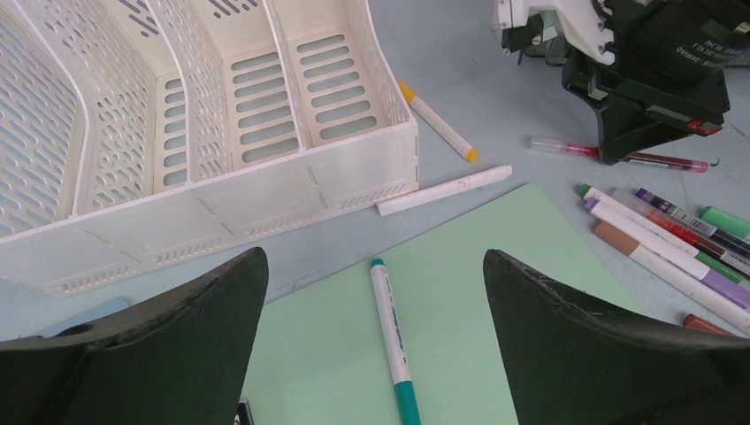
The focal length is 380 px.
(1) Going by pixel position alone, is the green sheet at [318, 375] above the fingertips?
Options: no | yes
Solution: no
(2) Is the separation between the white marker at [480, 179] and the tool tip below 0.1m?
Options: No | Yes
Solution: No
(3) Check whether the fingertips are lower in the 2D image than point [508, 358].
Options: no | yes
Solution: no
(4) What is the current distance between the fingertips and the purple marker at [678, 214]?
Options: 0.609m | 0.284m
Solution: 0.284m
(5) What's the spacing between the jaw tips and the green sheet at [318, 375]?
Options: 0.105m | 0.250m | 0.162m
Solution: 0.162m
